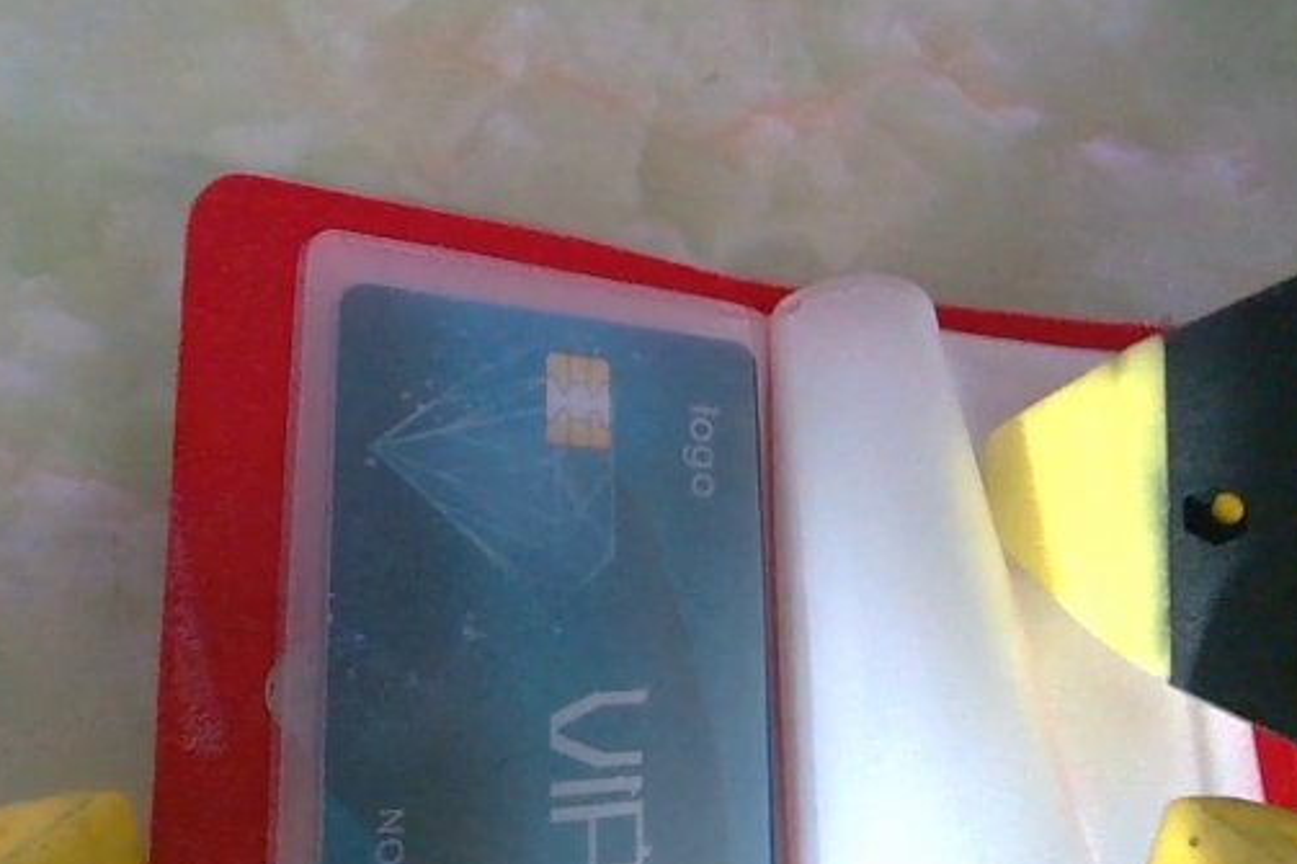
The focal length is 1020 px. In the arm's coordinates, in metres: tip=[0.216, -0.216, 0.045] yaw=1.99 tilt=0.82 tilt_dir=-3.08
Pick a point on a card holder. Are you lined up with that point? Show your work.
Card holder: pixel (220, 625)
Going straight down, the gripper lands at: (589, 776)
Gap right in the picture ≈ -0.040 m
Gap up in the picture ≈ 0.014 m
Picture right, in the arm's axes = (cos(yaw), sin(yaw)) = (cos(1.99), sin(1.99)) = (-0.407, 0.913)
Picture up, in the arm's axes = (-sin(yaw), cos(yaw)) = (-0.913, -0.407)
Move = gap right · picture right + gap up · picture up = -0.040 · (-0.407, 0.913) + 0.014 · (-0.913, -0.407) = (0.003, -0.042) m
New position = tip + move = (0.216, -0.216) + (0.003, -0.042) = (0.219, -0.258) m
Length of the move = √(0.003² + (-0.042)²) = 0.042 m
Lined up (within 0.02 m)? 0.042 ≥ 0.02, so no
